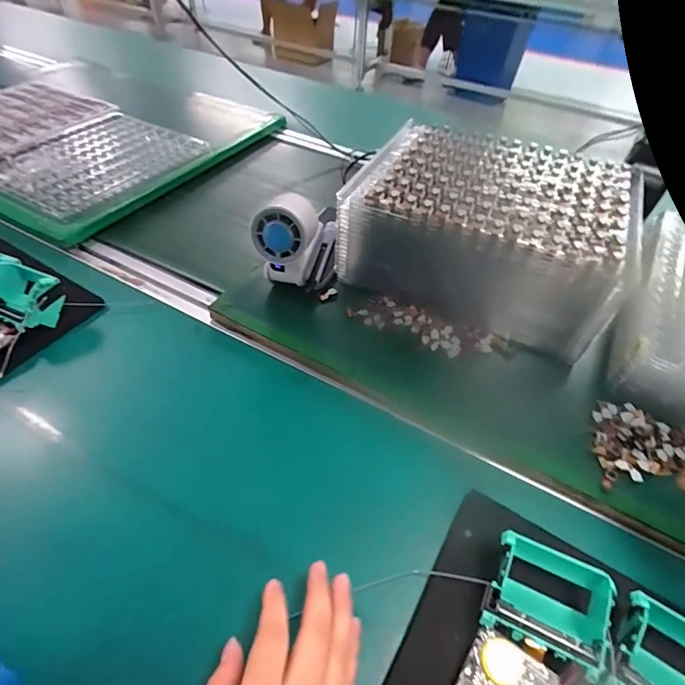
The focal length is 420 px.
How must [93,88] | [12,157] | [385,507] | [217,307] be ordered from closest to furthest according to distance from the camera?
[385,507]
[217,307]
[12,157]
[93,88]

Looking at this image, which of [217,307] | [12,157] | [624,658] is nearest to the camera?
[624,658]

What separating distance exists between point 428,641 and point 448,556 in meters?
0.059

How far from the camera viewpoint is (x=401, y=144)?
0.524m

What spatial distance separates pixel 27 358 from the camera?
0.423 m

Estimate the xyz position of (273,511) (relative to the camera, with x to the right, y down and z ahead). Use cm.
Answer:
(-6.1, 15.0, 37.3)

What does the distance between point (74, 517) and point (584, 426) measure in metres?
0.468

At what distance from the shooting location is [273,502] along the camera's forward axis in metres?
0.376

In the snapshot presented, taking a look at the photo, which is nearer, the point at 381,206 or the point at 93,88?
the point at 381,206

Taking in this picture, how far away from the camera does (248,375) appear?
0.446m

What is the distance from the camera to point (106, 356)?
45.8 centimetres

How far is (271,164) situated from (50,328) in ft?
1.688

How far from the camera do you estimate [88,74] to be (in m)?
1.236

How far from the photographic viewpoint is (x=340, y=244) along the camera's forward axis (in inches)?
18.89

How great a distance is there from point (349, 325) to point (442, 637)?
29.5 centimetres

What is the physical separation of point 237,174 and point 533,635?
2.477ft

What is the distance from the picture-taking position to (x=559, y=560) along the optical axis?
0.947 feet

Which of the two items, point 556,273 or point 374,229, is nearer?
point 556,273

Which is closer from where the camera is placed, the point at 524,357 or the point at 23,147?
the point at 524,357

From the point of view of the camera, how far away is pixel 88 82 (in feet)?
4.185

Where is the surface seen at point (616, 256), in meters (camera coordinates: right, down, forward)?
(0.245, -0.077, 0.374)

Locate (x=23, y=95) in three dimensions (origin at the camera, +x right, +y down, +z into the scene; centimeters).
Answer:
(-68.3, -52.9, 89.7)

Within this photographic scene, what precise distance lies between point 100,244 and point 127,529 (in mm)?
393
